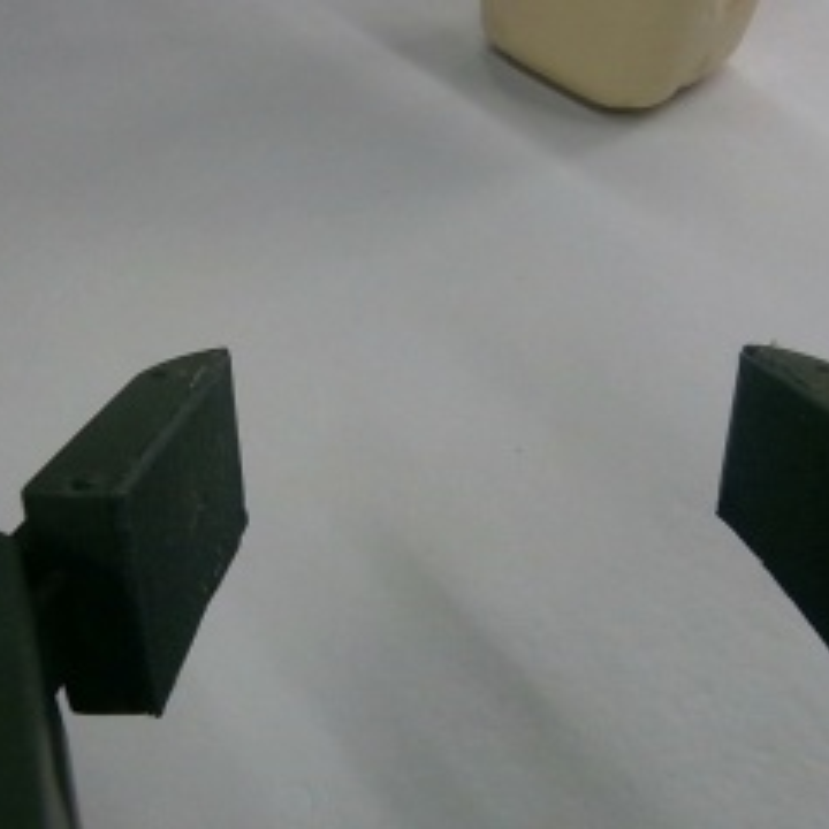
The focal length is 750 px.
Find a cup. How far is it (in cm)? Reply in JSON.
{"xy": [616, 43], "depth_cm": 24.9}
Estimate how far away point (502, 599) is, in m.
0.160
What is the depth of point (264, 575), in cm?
15.9
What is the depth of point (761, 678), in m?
0.152
